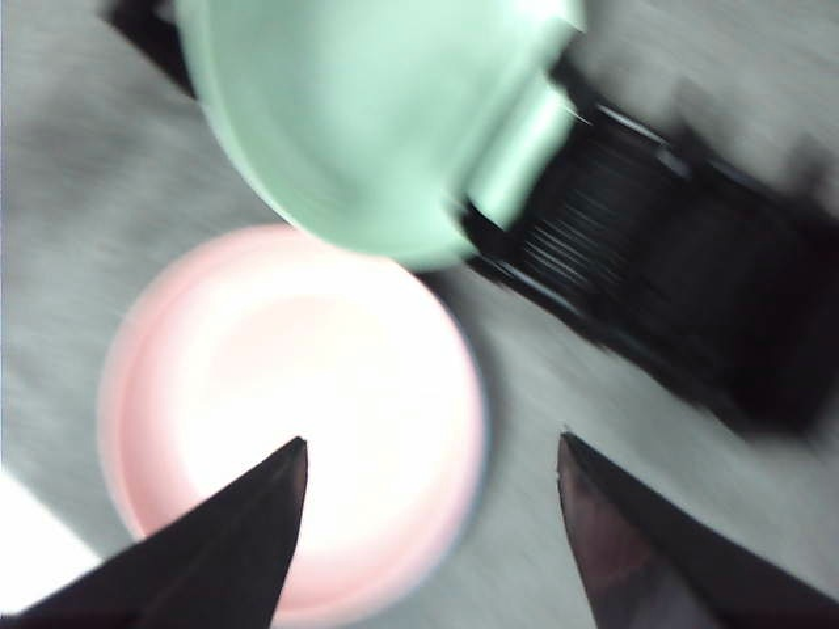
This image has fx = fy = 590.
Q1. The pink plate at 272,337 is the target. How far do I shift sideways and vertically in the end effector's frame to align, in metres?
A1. Aligning the claw with the pink plate at 272,337 in gripper coordinates takes 0.094 meters left and 0.068 meters down.

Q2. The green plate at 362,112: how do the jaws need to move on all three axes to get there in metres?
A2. To get to the green plate at 362,112: 0.034 meters left, 0.059 meters up and 0.206 meters forward.

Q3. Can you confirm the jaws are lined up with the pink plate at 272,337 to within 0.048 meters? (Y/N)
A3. N

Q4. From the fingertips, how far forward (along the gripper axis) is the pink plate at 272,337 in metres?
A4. Around 0.217 meters to go.

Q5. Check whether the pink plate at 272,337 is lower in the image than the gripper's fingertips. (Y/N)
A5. N.

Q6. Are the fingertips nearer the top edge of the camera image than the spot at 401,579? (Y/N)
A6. Y.

